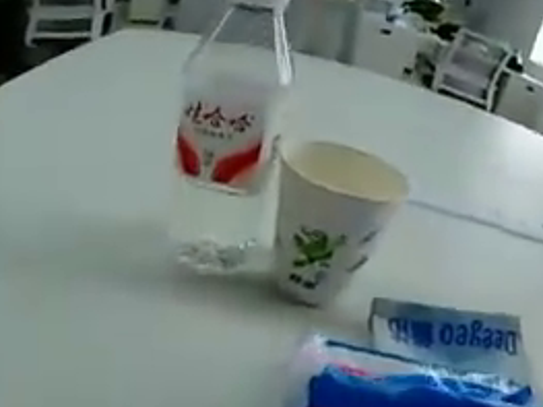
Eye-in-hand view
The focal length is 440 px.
In the actual world, the surface at (x=263, y=172) is how far from the surface at (x=376, y=23) (m)? Leave out the unit.
3.031

Could you work out the distance between the surface at (x=428, y=189) and the surface at (x=302, y=329) (m)? Leave out the unit.
0.266

How far is the surface at (x=393, y=54) from the surface at (x=294, y=112) (m)? Leave out the unit.
2.754

Does the camera see the surface at (x=376, y=23) from a shorter distance than the surface at (x=428, y=189)? Reply YES or NO.
NO

Range to the surface at (x=432, y=23) (m)? Leave out the unit.
3.208

Is the surface at (x=263, y=172) less than 0.1 m away from where the picture was taken? Reply YES or NO.
NO

Find out if the surface at (x=294, y=112) is farther than 0.29 m from the camera
Reply YES or NO.
YES

Range to the surface at (x=393, y=54) (m)? Leave out the unit.
2.980

